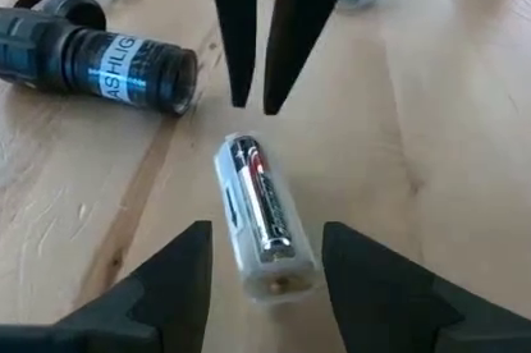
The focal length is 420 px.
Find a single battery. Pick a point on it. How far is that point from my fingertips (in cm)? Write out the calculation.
Where the fingertips would meet: at (266, 240), depth: about 11.0 cm
Single battery: at (264, 196), depth: about 11.9 cm
Forward = object depth - fingertip depth = 11.9 - 11.0 = 0.9 cm
Right of the fingertips: about 0.0 cm
Down from the fingertips: about -1.1 cm
Straight-line distance = sqrt(forward^2 + right^2 + down^2) = sqrt(0.9^2 + 0.0^2 + (-1.1)^2) = 1.4 cm
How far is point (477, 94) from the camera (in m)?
0.18
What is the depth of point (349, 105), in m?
0.18
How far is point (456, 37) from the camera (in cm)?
21.3
